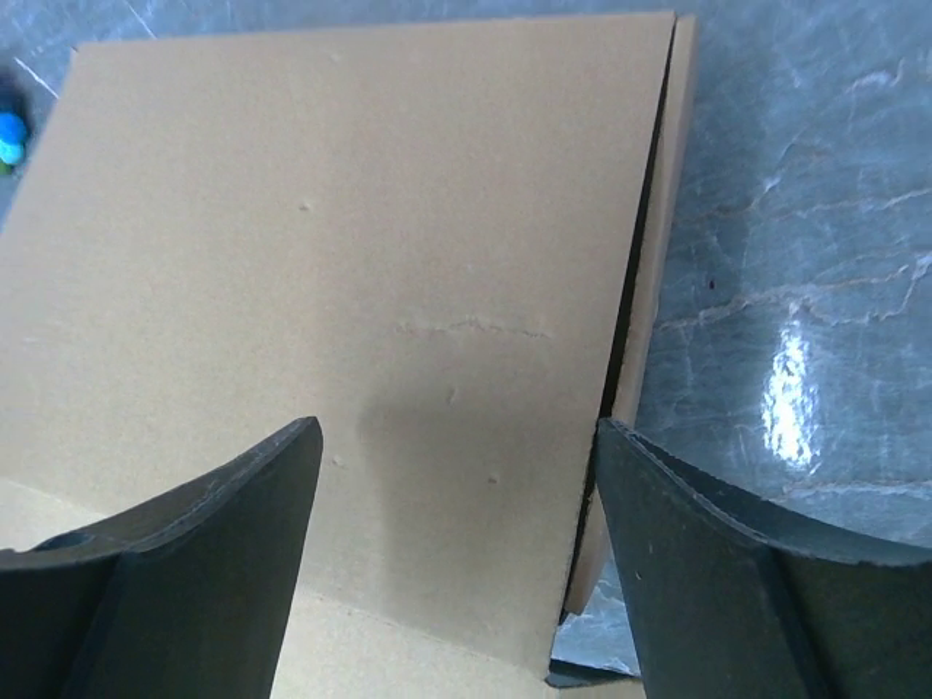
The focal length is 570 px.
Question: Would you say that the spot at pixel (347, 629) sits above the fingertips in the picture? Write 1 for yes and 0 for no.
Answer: 0

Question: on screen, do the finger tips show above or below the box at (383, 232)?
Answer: below

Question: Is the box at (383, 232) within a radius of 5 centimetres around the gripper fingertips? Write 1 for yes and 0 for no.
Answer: 0

